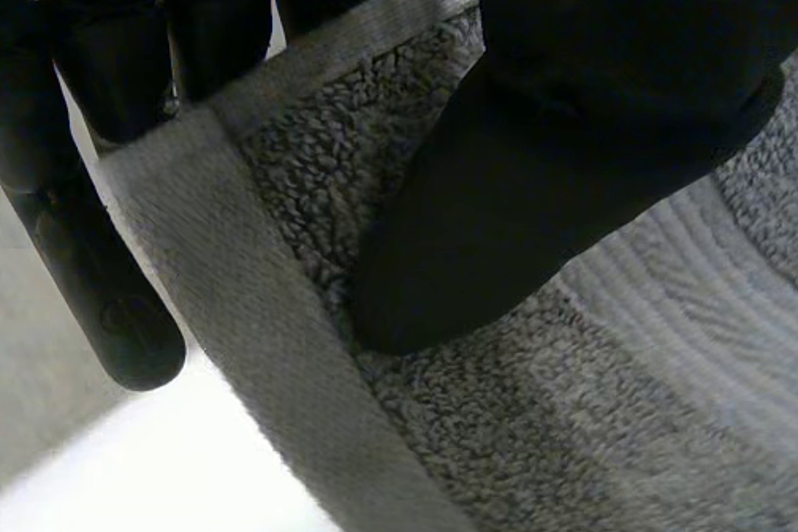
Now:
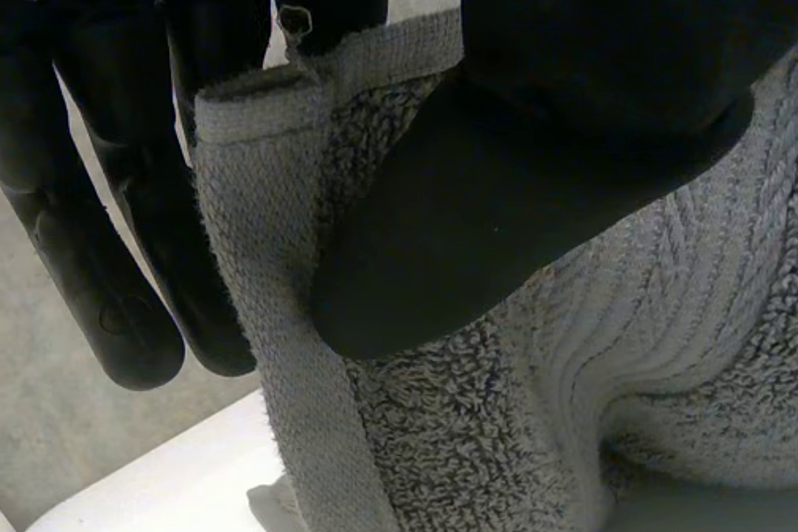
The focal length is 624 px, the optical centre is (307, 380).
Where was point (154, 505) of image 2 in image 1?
out of view
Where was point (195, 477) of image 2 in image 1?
out of view
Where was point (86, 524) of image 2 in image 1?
out of view
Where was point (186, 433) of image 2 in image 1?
[31, 472]
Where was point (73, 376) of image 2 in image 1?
out of view
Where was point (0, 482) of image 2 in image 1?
out of view
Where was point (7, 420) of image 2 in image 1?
out of view
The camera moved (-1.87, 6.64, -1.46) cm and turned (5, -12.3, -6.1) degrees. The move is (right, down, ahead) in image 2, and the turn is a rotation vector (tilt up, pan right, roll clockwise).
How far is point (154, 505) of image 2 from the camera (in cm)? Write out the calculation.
Match in image 1: out of view, so can't triangulate
Depth ≈ 51.2 cm
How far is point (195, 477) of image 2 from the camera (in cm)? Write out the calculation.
Match in image 1: out of view, so can't triangulate
Depth ≈ 52.5 cm
